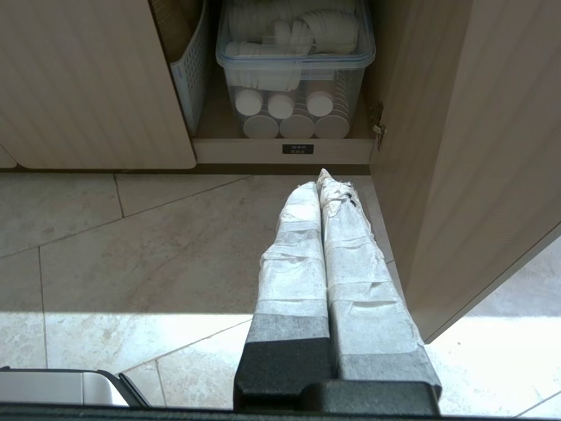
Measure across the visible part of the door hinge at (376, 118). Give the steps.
Physical span ≈ 9.6 cm
Endpoints: (375, 103), (380, 146)
Span in the image = √((380 − 375)² + (146 − 103)²) = 43 px
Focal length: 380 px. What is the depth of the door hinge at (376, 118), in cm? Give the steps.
Distance from the camera = focal length × physical span / span in the image = 380 × 9.6 / 43 = 84.8 cm
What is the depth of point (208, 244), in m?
0.835
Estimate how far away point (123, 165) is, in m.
0.888
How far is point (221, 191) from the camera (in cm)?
92.2
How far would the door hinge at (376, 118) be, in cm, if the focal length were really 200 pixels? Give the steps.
Distance from the camera = focal length × physical span / span in the image = 200 × 9.6 / 43 = 44.7 cm
